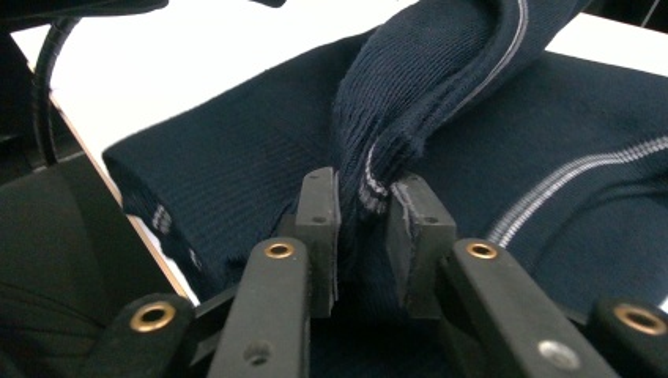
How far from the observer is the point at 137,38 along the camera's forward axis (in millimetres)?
342

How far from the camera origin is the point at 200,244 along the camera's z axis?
120 millimetres

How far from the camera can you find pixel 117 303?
21.3cm

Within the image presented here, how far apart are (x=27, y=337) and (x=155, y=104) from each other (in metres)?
0.169

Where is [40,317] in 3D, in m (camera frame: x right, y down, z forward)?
(-0.174, 0.076, 0.202)

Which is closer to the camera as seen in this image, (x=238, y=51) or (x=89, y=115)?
(x=89, y=115)

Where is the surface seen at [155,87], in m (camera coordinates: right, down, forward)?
(-0.147, -0.083, 0.281)

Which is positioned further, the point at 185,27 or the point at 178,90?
the point at 185,27

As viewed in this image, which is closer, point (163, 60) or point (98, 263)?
point (98, 263)

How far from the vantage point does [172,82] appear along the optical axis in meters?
0.285

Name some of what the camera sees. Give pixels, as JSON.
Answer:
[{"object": "garment", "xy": [237, 158]}]

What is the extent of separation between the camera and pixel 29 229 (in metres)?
0.236

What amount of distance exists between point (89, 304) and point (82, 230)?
5.7 cm

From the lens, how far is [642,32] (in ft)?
1.383

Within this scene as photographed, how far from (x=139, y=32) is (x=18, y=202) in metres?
0.203

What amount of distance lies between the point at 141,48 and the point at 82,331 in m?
0.257

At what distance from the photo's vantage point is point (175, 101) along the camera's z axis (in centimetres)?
26.5

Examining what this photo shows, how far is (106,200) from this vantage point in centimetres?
25.5
